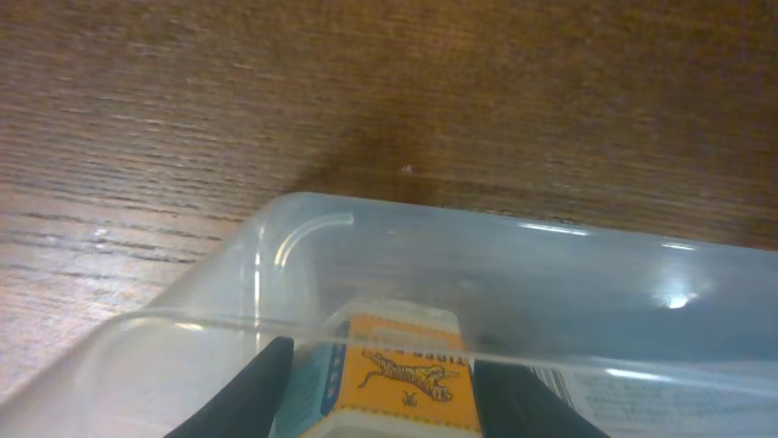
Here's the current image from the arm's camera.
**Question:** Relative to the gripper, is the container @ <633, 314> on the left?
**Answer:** no

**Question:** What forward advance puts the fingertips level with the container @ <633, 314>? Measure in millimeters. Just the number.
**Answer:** 31

